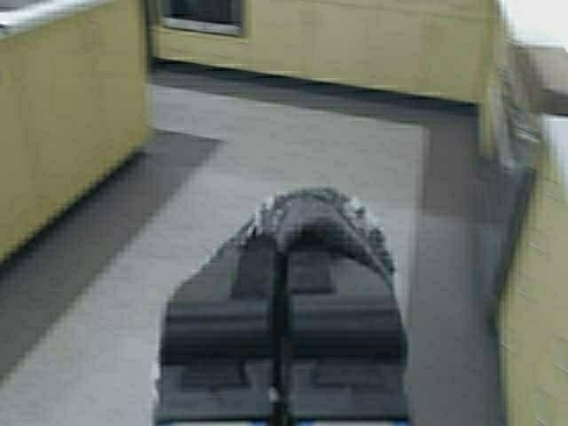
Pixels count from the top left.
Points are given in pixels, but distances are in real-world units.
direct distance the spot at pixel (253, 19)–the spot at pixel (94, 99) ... 5.6 ft.
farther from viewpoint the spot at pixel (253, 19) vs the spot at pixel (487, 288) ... The spot at pixel (253, 19).
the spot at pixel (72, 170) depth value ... 7.5 ft.
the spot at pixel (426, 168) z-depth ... 9.4 ft.
